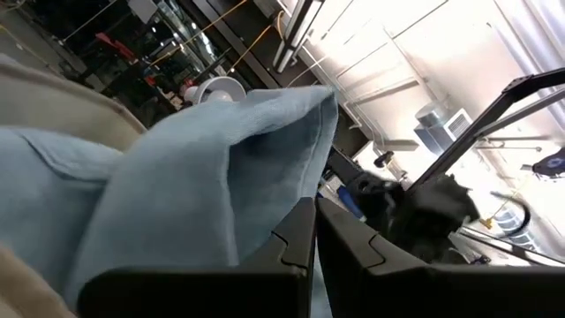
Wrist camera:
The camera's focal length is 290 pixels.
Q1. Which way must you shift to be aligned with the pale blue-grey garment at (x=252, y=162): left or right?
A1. left

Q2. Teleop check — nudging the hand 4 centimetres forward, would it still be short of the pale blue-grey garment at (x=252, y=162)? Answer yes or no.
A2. Yes.

